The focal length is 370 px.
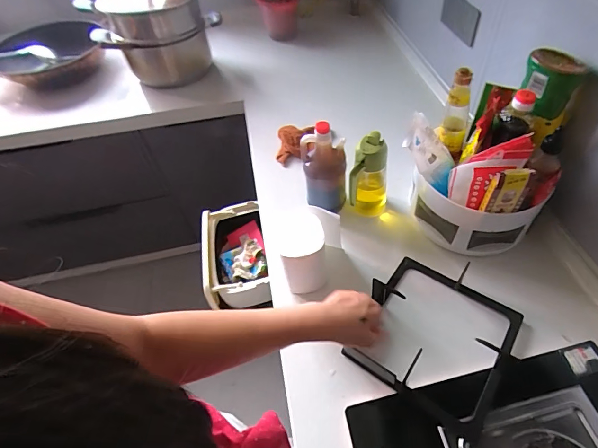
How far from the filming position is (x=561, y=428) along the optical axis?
51.9 cm

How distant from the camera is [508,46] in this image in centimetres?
110.8

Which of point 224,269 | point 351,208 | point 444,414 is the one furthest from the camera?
point 224,269

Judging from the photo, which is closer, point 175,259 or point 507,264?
point 507,264

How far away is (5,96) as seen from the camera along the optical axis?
3.938ft

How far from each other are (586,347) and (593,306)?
3.35 inches

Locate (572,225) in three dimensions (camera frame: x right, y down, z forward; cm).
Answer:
(57.4, 0.3, 71.8)

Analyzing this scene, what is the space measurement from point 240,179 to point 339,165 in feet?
1.839

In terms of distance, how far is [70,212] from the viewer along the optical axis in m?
1.299

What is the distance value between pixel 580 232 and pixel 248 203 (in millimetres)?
754

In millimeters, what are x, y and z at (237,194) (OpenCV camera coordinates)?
(-205, -106, 1282)

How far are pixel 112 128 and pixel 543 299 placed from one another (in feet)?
3.798

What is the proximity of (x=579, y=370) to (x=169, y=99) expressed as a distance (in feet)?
3.764

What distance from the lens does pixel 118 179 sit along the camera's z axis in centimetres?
120.2

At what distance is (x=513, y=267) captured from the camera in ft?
2.255

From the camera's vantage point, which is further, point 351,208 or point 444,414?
point 351,208

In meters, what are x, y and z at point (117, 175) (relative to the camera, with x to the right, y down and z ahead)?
(-0.554, -0.155, 1.192)

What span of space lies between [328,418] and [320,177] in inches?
15.91

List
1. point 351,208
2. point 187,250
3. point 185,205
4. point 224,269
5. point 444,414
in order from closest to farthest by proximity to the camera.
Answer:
1. point 444,414
2. point 351,208
3. point 224,269
4. point 185,205
5. point 187,250

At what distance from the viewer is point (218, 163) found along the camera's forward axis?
3.930 ft

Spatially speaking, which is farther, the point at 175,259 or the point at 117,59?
the point at 175,259

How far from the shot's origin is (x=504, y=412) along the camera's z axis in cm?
54.5

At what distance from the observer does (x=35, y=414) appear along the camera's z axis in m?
0.199
